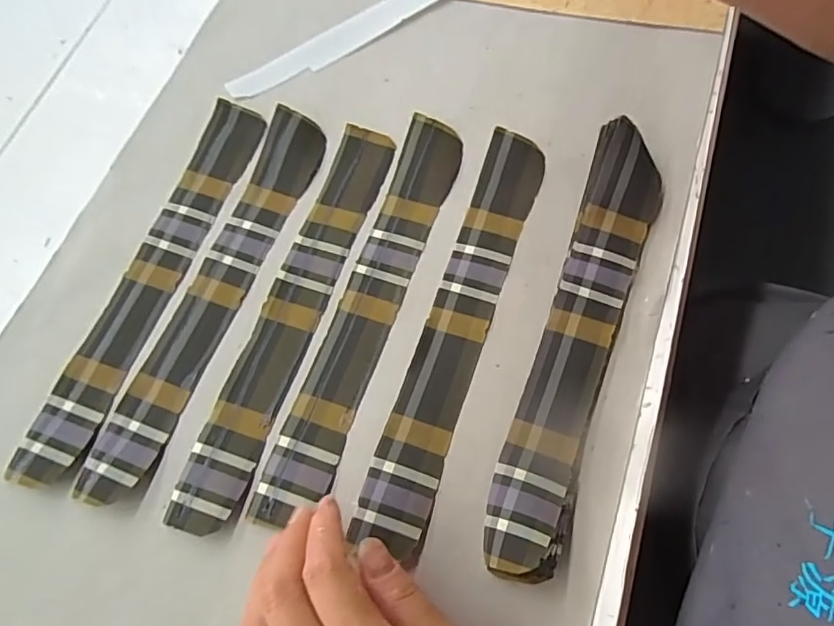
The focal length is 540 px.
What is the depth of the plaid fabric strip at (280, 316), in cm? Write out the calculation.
Opposite edges: (371, 132), (192, 534)
Actual size ≈ 25.4 cm
Apparent size = √((371 - 192)² + (534 - 132)²) = 440 px
Depth = focal length · actual size / apparent size = 540 · 25.4 / 440 = 31.2 cm
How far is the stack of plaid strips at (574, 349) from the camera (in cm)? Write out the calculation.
Opposite edges: (636, 126), (510, 579)
Actual size ≈ 24.9 cm
Apparent size = √((636 - 510)² + (579 - 126)²) = 470 px
Depth = focal length · actual size / apparent size = 540 · 24.9 / 470 = 28.6 cm
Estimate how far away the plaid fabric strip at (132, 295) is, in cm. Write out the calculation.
Opposite edges: (247, 111), (31, 484)
Actual size ≈ 25.6 cm
Apparent size = √((247 - 31)² + (484 - 111)²) = 431 px
Depth = focal length · actual size / apparent size = 540 · 25.6 / 431 = 32.1 cm
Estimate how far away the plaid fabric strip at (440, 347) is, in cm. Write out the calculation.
Opposite edges: (517, 134), (382, 543)
Actual size ≈ 24.2 cm
Apparent size = √((517 - 382)² + (543 - 134)²) = 431 px
Depth = focal length · actual size / apparent size = 540 · 24.2 / 431 = 30.3 cm
